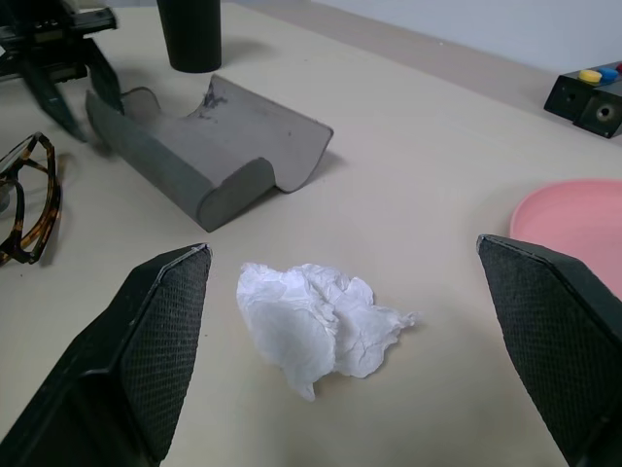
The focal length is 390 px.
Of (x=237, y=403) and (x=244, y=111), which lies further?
(x=244, y=111)

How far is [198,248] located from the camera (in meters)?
0.092

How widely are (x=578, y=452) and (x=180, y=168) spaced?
0.223 metres

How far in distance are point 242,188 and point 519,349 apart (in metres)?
0.186

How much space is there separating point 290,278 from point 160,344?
10.9cm

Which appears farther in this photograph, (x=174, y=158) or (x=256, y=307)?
(x=174, y=158)

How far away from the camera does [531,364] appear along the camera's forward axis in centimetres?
7.7

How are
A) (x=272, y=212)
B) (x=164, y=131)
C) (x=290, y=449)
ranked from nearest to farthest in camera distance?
(x=290, y=449) → (x=272, y=212) → (x=164, y=131)

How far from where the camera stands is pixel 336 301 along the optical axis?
6.91 inches

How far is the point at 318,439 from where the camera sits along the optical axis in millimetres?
145

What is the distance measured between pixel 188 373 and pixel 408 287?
152 mm

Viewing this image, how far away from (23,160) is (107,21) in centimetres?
12.6

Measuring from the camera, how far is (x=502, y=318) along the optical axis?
0.089m

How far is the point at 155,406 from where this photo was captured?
0.216 ft

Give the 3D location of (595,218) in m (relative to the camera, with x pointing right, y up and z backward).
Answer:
(0.194, 0.008, -0.259)

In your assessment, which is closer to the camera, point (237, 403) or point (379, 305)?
point (237, 403)

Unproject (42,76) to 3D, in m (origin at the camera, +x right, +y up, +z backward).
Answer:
(-0.181, 0.105, -0.260)

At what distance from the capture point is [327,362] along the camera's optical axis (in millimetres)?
148

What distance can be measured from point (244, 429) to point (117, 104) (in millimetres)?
267

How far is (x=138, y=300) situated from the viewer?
66mm

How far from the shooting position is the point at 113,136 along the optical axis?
0.892 feet

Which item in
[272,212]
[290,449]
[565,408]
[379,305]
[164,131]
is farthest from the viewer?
[164,131]

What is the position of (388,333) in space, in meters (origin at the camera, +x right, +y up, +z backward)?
(0.037, -0.047, -0.177)
